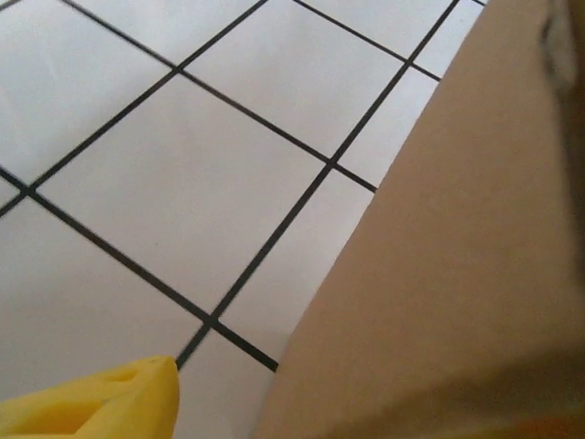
deeper of the spot at pixel x=178, y=202 and the spot at pixel x=233, y=114: the spot at pixel x=233, y=114
the spot at pixel x=38, y=270 vs the spot at pixel x=227, y=111 farther: the spot at pixel x=227, y=111
the spot at pixel x=351, y=31 camera range: 26.7 centimetres
